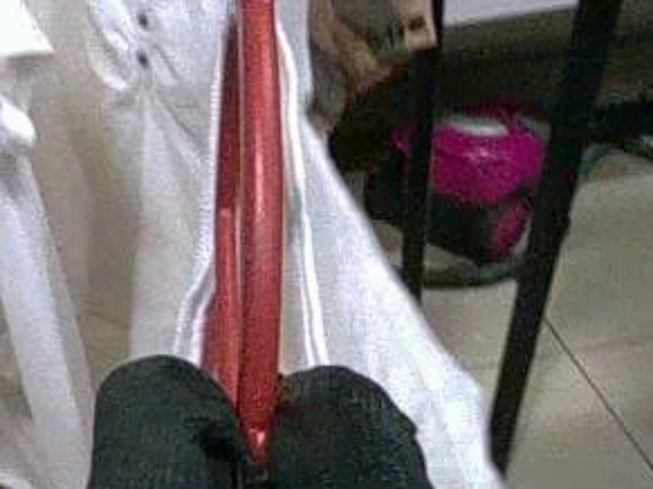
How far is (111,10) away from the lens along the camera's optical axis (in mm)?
695

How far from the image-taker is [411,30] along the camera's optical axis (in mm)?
604

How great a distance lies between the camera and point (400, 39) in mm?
607

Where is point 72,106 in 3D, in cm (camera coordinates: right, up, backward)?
(-21.5, 11.8, -75.6)

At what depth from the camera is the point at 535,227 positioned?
89.1 cm

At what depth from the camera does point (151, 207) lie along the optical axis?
2.546ft

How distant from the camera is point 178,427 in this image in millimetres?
76

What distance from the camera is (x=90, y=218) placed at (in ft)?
2.628

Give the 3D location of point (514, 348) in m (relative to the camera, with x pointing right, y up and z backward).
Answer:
(0.193, -0.110, -0.977)

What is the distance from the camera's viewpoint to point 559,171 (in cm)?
84.9

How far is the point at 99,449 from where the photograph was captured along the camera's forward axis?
0.078 m
